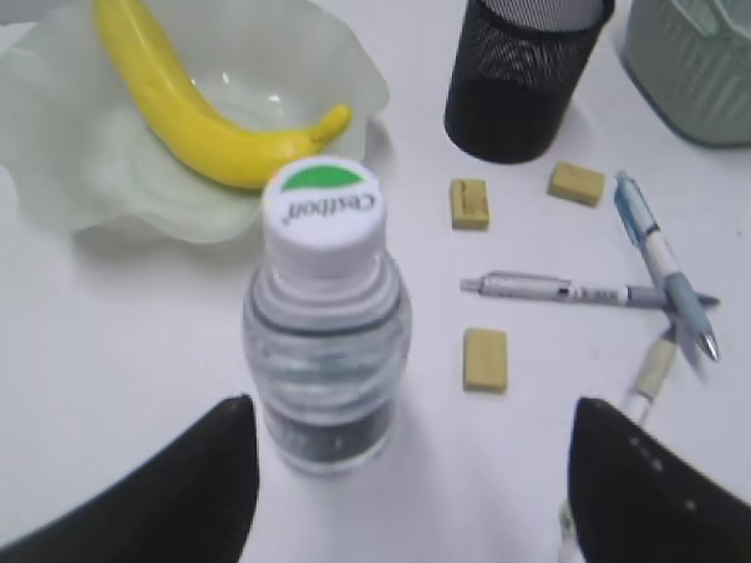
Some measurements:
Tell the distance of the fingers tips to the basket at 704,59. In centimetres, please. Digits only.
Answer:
35
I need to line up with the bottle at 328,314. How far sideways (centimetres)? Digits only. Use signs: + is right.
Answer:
-2
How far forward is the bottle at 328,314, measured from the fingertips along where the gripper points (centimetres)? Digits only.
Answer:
5
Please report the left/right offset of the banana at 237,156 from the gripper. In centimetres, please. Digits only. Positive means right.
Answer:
-9
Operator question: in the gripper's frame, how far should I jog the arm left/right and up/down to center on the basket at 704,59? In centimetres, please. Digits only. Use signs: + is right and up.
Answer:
(18, 6)
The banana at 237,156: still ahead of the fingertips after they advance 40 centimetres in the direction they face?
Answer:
no
